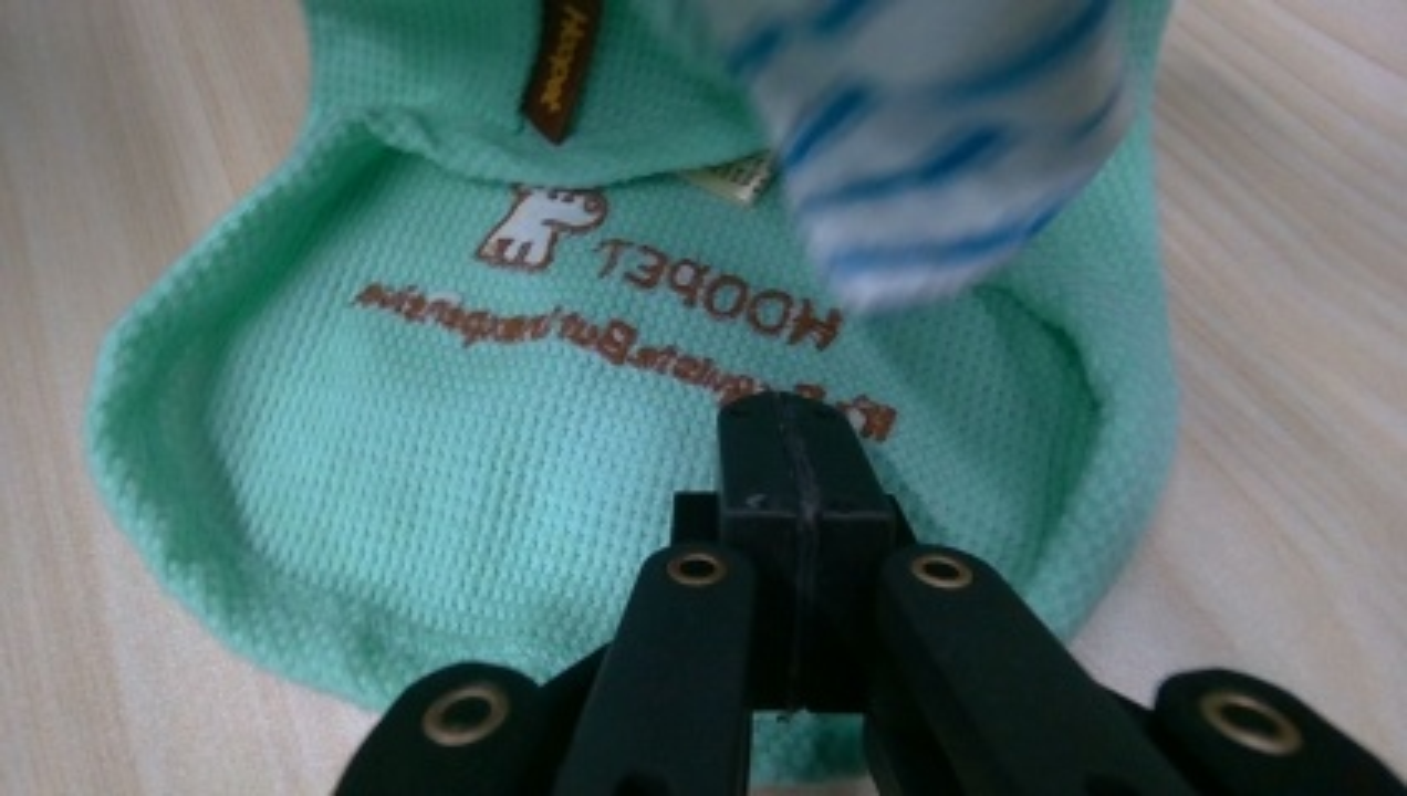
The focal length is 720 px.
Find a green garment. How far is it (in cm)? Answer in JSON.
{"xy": [499, 432], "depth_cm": 11.9}
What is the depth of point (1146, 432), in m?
0.113
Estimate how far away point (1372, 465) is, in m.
0.109
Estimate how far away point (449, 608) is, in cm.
10.9
